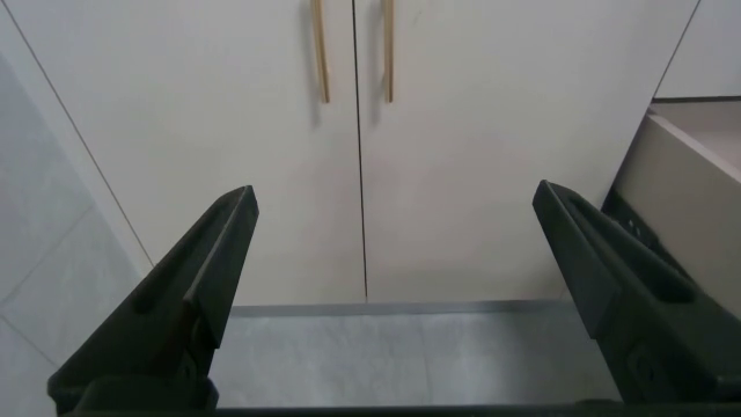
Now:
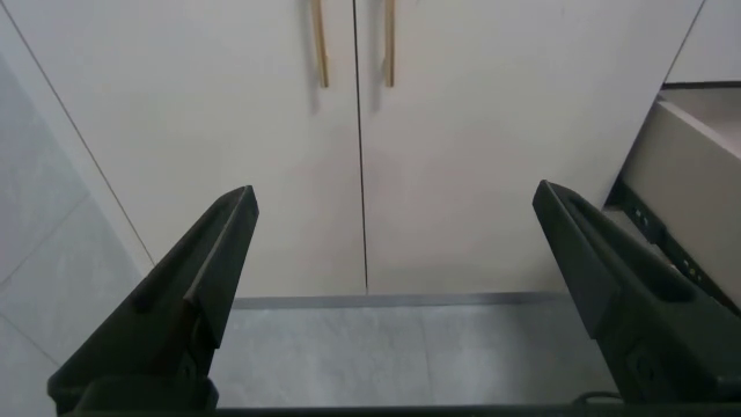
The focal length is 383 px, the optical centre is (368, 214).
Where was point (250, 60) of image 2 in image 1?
[253, 77]
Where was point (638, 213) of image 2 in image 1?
[631, 223]
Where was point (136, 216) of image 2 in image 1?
[140, 226]
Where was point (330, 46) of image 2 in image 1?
[331, 64]
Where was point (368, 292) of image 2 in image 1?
[368, 300]
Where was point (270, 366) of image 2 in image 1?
[271, 374]
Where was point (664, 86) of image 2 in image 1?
[653, 99]
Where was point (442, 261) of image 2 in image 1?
[441, 269]
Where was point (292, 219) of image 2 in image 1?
[293, 229]
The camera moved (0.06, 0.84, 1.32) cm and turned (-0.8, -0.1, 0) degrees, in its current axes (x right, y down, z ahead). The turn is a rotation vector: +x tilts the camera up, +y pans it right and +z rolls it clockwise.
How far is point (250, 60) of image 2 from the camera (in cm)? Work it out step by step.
In image 1: (253, 77)
Lens distortion: small
Corrected for the turn = (253, 77) rotated by (0.8, 0.1, 0) degrees = (253, 71)
Disparity in y = 71 − 60 = 11 px
Pixels from centre = 71 − 214 = -143 px
Depth = (focal length × move down − pixels from centre × move ahead) / disparity = (383 × 0.84 − (-143) × 1.32) / 11 = (321.72 − (-188.76)) / 11 = 510.48 / 11 = 46.4 cm
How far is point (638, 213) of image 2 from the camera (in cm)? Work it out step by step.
In image 1: (631, 223)
Lens distortion: small
Corrected for the turn = (631, 223) rotated by (0.8, 0.1, 0) degrees = (632, 218)
Disparity in x = 632 − 638 = -6 px, too small to triangulate
Depth by eye ≈ 56.2 cm
